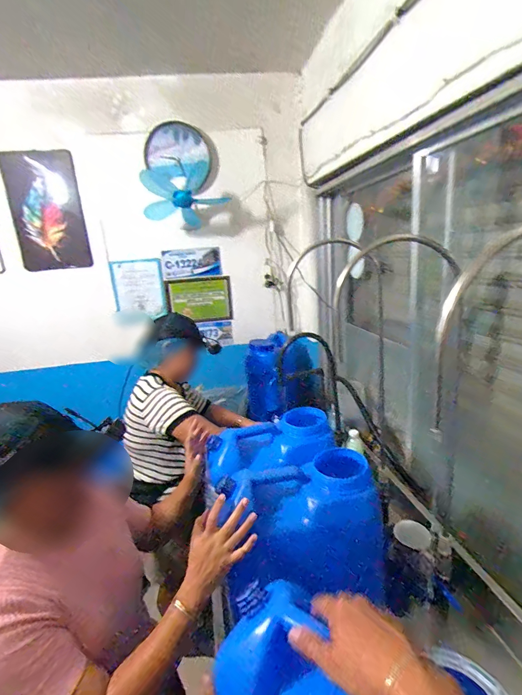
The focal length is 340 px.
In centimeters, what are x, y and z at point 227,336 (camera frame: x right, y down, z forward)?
(-17.6, -5.9, 181.1)

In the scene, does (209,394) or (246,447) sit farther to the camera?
(209,394)

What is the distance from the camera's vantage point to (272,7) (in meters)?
1.350

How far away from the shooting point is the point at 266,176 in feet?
5.230

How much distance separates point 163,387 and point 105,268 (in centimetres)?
91.1

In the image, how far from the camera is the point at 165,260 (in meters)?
1.592

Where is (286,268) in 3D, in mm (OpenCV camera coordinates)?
(130, -405, 1745)

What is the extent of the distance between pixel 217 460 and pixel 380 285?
1.217 meters

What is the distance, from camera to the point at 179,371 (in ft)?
4.651

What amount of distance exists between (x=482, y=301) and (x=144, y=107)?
1.500 m

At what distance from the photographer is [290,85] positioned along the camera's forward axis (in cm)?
152.0

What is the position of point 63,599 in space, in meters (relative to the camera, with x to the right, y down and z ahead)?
(-0.317, 0.405, 0.548)

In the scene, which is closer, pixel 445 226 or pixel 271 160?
pixel 445 226

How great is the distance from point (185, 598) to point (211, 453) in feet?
0.999

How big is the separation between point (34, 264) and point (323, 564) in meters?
1.702

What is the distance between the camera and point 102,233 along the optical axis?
1.530 meters

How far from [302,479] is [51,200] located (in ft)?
5.304

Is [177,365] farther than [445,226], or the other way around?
[177,365]

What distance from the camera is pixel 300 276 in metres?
1.703

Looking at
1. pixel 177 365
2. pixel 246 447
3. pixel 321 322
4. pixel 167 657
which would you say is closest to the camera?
pixel 167 657

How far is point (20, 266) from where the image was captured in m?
1.656

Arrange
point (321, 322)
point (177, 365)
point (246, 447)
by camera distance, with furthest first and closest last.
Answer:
point (321, 322) > point (177, 365) > point (246, 447)

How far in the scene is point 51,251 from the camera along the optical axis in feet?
5.025
